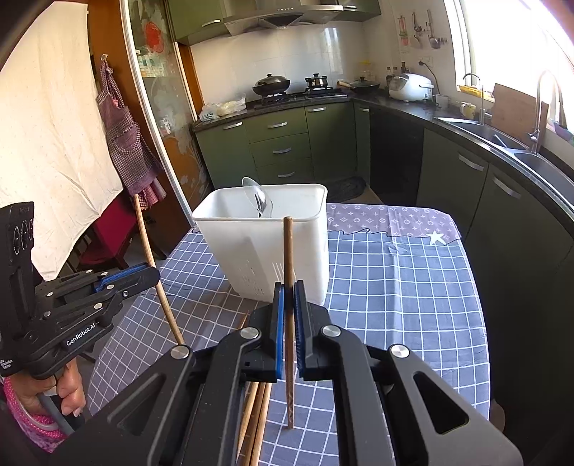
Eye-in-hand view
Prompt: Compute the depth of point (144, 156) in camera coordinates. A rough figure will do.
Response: 102 centimetres

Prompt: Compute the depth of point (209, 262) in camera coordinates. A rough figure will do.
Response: 41 centimetres

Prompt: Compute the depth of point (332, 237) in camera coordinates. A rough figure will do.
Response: 39 centimetres

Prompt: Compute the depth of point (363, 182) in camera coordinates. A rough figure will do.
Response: 184 centimetres

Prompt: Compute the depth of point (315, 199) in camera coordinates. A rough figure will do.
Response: 24 centimetres

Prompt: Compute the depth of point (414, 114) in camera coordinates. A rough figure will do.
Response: 82 centimetres

